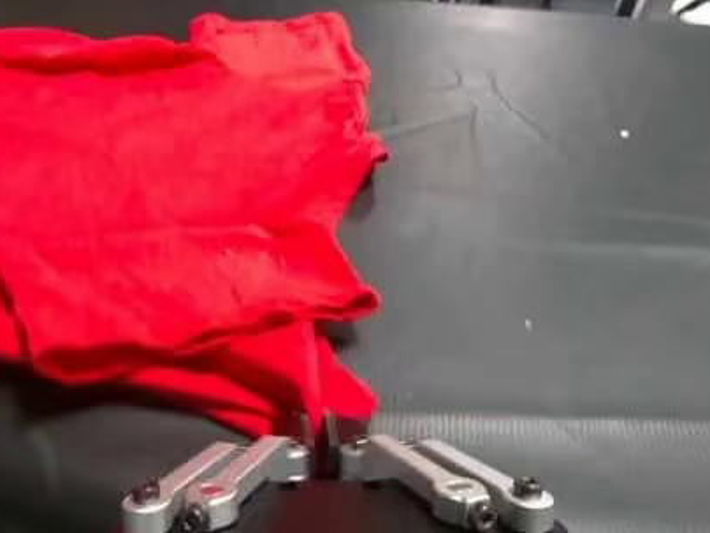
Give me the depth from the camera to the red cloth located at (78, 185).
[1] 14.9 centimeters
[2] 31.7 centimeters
[2] 31.7 centimeters

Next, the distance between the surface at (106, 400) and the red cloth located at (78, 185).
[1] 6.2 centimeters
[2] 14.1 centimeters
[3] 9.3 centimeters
[2] 14.1 centimeters

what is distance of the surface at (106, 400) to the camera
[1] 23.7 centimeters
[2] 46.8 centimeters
[1] 23.7 centimeters

